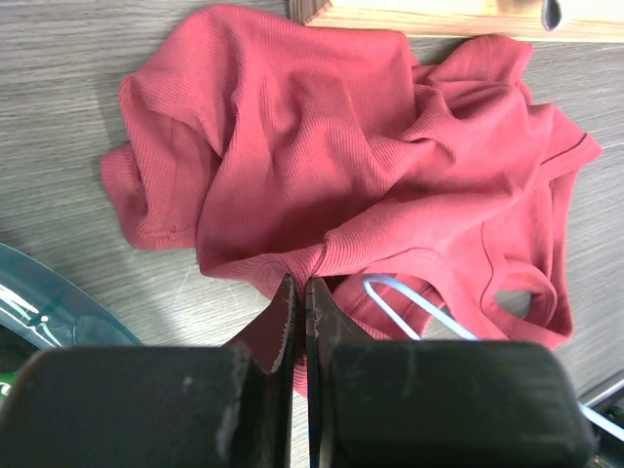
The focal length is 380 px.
Please report the distance between the lens and point (246, 136). 200 mm
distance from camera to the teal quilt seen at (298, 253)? Teal quilt not found
So how far away from us is point (567, 287) in this picture? 393 mm
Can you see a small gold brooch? No
What's the range from the camera to the table seen at (58, 79)? 185 mm
